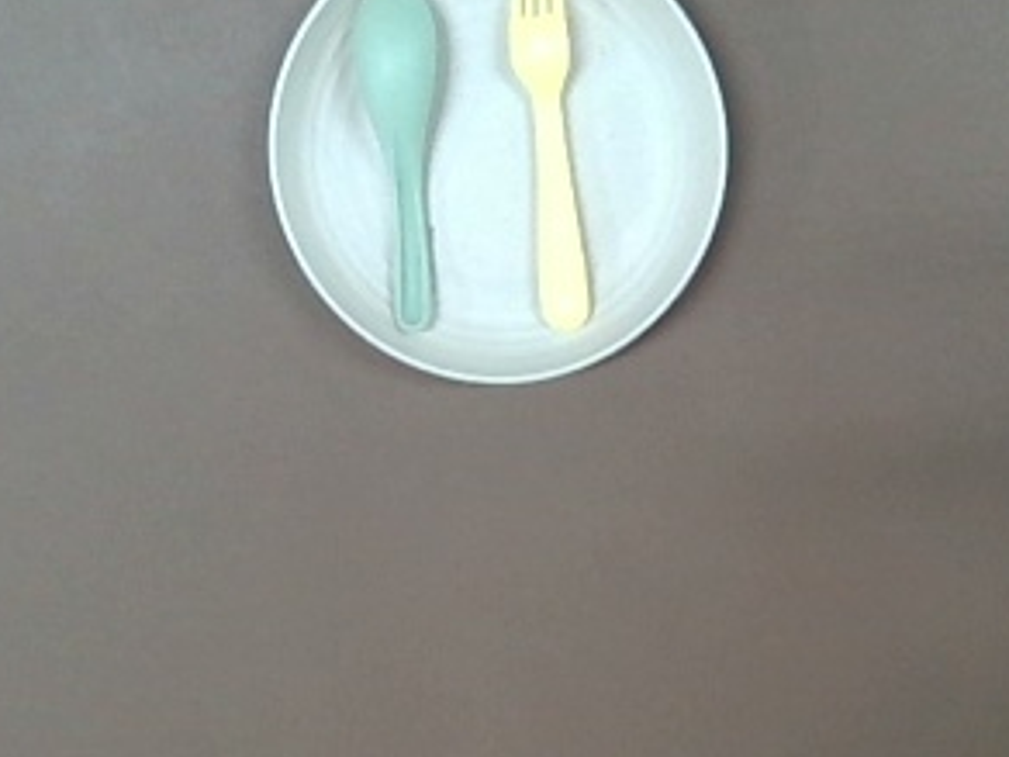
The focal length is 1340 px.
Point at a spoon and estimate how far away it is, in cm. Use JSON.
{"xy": [395, 22], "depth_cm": 57.2}
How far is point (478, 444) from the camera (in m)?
0.636
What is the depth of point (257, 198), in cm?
61.0
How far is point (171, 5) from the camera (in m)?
0.590
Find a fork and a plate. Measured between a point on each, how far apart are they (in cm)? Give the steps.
Fork: at (540, 53), depth ≈ 58.0 cm
Plate: at (647, 126), depth ≈ 59.5 cm
Difference across the image ≈ 5.5 cm
Depth difference = 59.5 − 58.0 = 1.5 cm
Straight-line distance = √(difference across the image² + depth difference²) = √(5.5² + 1.5²) = 5.7 cm
